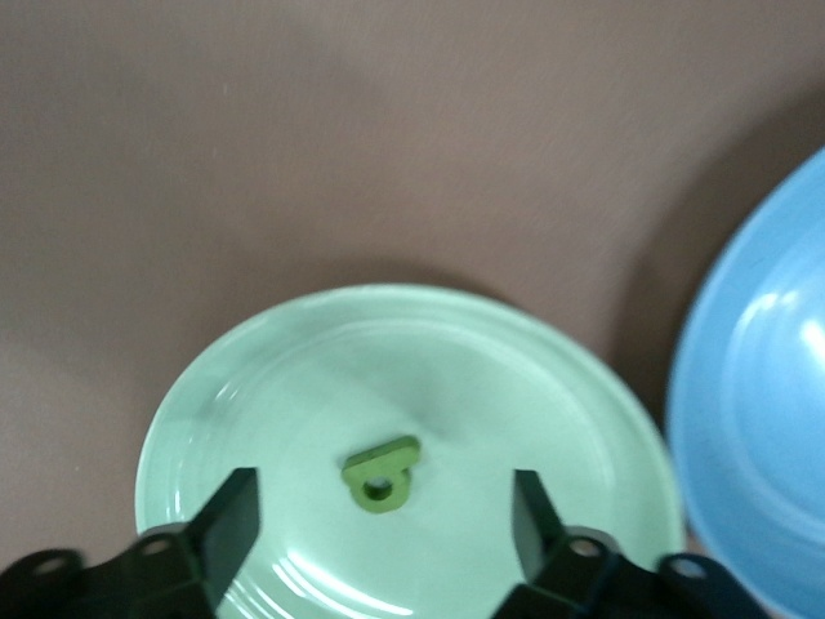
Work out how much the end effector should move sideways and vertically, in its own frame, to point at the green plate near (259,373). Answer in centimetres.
Left 5 cm and up 4 cm.
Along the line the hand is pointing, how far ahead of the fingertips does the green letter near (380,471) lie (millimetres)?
25 mm.
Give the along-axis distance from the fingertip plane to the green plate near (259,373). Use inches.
1 in.
